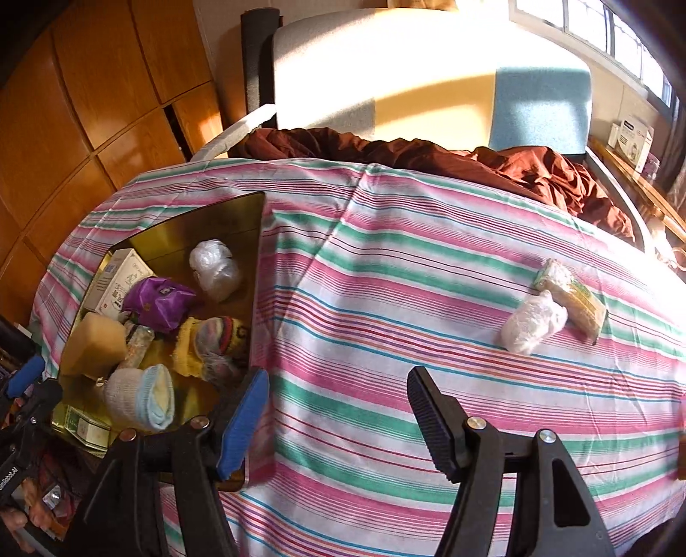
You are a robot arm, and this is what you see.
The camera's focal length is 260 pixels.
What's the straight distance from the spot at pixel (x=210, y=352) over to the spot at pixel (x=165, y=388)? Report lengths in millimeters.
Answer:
The distance is about 65 mm.
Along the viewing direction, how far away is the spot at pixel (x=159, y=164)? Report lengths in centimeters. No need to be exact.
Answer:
The spot at pixel (x=159, y=164) sits about 84 cm away.
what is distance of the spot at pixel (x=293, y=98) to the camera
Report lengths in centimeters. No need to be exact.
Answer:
The camera is 74 cm from the spot at pixel (x=293, y=98).
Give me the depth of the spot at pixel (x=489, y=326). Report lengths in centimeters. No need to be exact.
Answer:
Around 21 cm.
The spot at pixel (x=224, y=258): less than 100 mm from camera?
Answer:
nope
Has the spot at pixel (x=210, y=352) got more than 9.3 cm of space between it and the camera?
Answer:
yep
